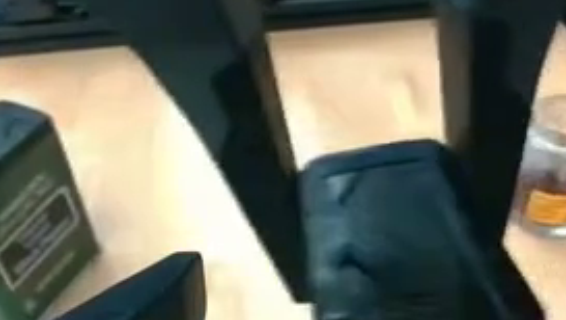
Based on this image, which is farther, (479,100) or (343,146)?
(343,146)

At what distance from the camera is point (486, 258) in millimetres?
97

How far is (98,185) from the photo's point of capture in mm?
361

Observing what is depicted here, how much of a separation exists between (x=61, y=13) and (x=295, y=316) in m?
0.29

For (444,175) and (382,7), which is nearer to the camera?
(444,175)

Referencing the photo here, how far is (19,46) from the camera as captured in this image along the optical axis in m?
0.46

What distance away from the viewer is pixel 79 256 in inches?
12.25

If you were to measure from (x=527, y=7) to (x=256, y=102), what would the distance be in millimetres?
45

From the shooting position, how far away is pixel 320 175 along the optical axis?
0.12m

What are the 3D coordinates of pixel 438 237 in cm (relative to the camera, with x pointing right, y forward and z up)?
(2.4, 10.2, -1.2)

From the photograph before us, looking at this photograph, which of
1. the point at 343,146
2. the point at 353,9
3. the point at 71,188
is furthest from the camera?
the point at 353,9

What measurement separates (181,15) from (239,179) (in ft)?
0.10

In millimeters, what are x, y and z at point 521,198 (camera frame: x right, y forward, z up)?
(114, 312, -18)

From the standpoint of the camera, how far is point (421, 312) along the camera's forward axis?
0.09 metres

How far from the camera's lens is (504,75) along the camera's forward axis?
107 millimetres

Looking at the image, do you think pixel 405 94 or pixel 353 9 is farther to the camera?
pixel 353 9

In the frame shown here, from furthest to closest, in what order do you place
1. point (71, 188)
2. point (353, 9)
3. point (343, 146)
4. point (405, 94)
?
point (353, 9) > point (405, 94) > point (343, 146) > point (71, 188)

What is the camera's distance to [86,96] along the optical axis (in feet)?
1.39

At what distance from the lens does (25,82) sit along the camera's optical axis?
44.0 centimetres

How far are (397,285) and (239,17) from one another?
0.05 meters

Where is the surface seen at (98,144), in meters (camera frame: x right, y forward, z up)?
(-0.103, 0.388, 0.009)

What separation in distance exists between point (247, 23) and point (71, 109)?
12.71 inches

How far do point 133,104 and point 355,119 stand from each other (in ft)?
0.44
